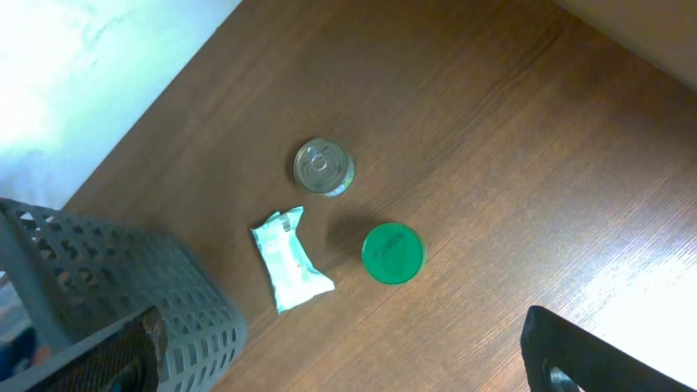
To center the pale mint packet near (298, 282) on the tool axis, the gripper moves 2.4 inches left and 8.6 inches down.
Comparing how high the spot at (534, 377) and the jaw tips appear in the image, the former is lower.
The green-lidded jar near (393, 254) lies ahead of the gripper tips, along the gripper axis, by 9.6 inches.
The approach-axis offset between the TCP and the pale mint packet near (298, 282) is 11.5 inches.
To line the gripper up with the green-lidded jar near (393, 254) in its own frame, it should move 2.0 inches right and 5.6 inches down.
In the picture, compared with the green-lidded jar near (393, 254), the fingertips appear lower.
